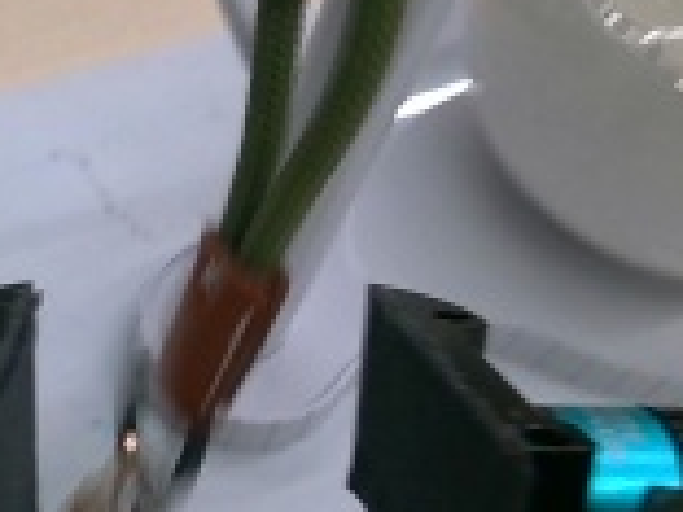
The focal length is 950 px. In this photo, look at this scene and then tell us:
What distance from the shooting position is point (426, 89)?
32.1 centimetres

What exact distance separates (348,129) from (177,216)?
140 millimetres

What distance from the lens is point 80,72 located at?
0.994 feet

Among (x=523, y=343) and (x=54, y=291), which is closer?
(x=54, y=291)

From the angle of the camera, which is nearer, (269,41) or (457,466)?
(457,466)

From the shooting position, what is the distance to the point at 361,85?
0.487 feet

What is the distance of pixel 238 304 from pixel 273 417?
0.09 metres

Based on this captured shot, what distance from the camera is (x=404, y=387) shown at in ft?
0.32

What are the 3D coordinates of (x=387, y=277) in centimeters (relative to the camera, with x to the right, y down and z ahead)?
(1.1, 0.6, 27.4)

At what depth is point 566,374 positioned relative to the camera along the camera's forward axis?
28.7cm

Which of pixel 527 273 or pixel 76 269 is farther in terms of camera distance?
pixel 527 273

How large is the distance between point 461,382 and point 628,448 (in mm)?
14

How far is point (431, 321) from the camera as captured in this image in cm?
10.1

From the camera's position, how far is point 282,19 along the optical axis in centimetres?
15.3

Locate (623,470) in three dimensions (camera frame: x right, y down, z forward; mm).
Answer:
(23, 18, 85)

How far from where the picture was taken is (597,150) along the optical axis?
25.1 cm

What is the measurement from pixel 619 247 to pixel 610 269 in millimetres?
23
